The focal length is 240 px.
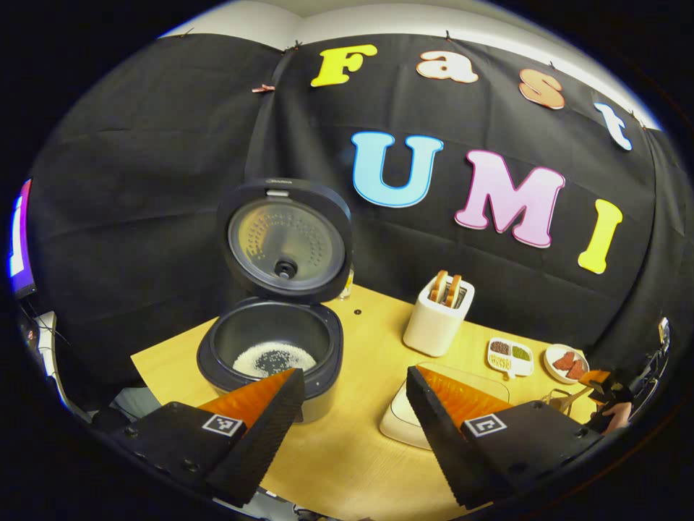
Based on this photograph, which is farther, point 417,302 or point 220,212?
point 417,302

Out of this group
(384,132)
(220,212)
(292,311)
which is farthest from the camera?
(384,132)

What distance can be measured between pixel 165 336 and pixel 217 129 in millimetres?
1029

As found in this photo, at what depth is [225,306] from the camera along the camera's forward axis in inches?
40.21

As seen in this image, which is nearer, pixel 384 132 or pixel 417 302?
pixel 417 302

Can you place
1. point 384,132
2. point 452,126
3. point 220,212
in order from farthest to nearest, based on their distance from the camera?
point 384,132, point 452,126, point 220,212

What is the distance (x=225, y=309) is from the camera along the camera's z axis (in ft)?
3.360

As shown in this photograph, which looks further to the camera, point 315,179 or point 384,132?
point 315,179

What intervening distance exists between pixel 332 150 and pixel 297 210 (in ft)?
2.086

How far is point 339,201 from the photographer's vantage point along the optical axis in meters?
0.313

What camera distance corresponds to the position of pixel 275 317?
0.425 meters

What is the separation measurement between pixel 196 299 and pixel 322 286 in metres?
0.794

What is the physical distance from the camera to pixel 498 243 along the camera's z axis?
64.1cm

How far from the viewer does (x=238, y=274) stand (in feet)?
1.336

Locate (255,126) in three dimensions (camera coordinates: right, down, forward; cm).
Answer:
(-43.4, -71.3, 84.8)

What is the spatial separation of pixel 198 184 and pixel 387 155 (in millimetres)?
738

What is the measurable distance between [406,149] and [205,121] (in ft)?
2.636

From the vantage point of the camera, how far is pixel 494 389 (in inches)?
13.75

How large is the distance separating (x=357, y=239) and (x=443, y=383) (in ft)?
2.536

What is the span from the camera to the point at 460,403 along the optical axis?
8.1 centimetres

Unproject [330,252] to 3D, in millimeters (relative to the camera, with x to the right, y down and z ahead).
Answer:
(-26, -14, 372)

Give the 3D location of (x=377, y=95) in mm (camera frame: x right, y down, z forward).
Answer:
(103, -703, 647)

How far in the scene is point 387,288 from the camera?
34.06 inches
